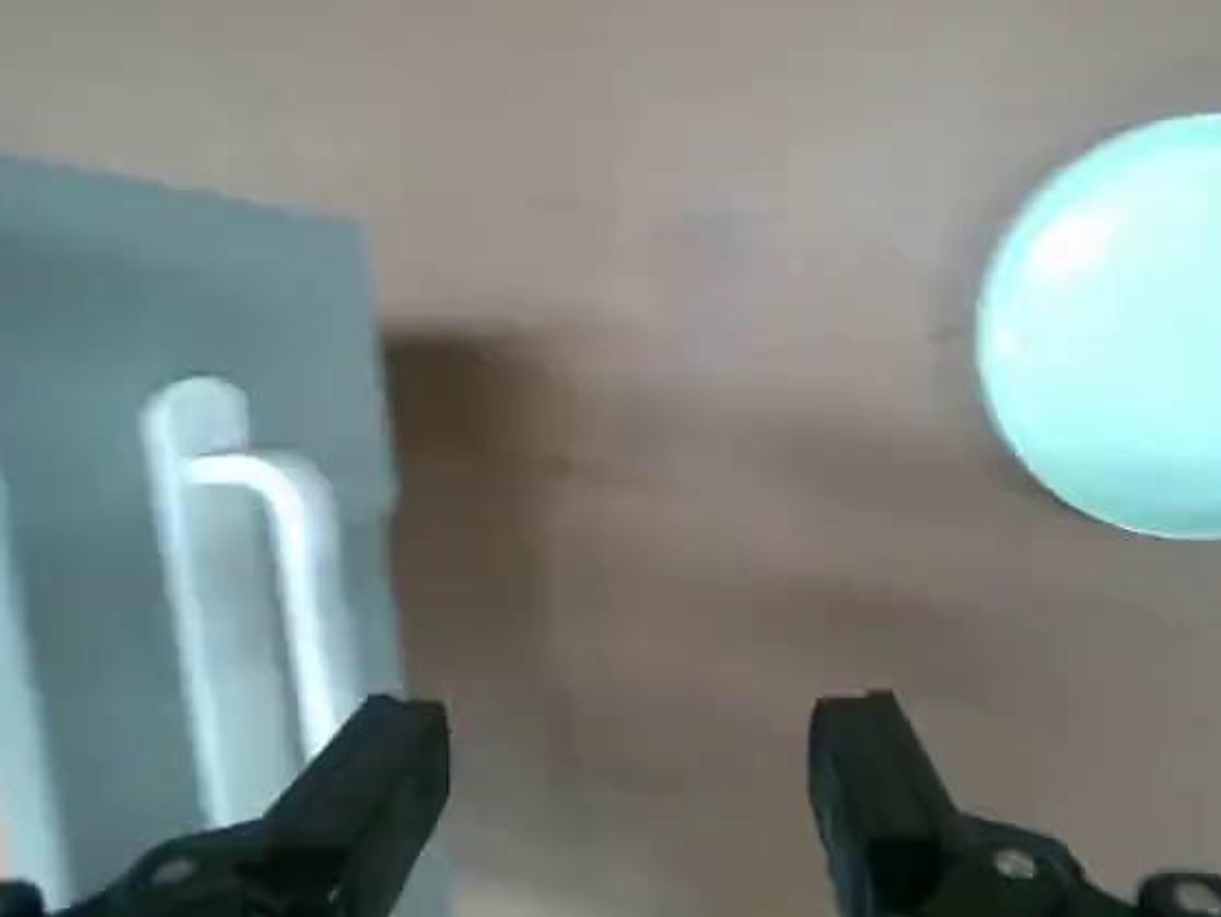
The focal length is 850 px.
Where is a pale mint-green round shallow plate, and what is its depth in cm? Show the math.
Pixel: (1180, 335)
Endpoints: (1179, 119), (1179, 537)
Size in the image = 537 - 119 = 418 px
Physical size: about 18.9 cm
Depth = focal length * physical size / size in the image = 850 * 18.9 / 418 = 38.4 cm
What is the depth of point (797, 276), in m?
0.425
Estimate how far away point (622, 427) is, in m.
0.460
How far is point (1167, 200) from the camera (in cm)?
38.0
